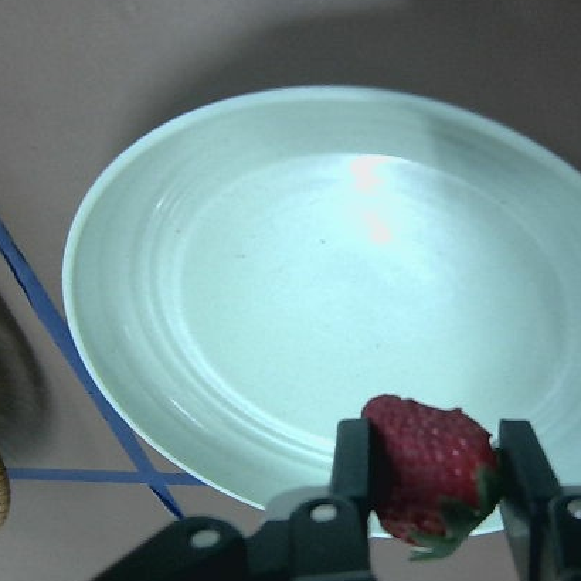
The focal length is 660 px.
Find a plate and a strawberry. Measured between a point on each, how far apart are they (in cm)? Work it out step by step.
Plate: at (295, 254), depth ≈ 21.5 cm
Strawberry: at (440, 488), depth ≈ 13.5 cm
Difference in the image plane ≈ 6.7 cm
Depth difference = 21.5 - 13.5 = 8.0 cm
Distance = sqrt(difference in the image plane^2 + depth difference^2) = sqrt(6.7^2 + 8.0^2) = 10.4 cm
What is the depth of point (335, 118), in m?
0.170
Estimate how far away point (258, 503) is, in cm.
27.7
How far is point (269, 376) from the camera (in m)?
0.254
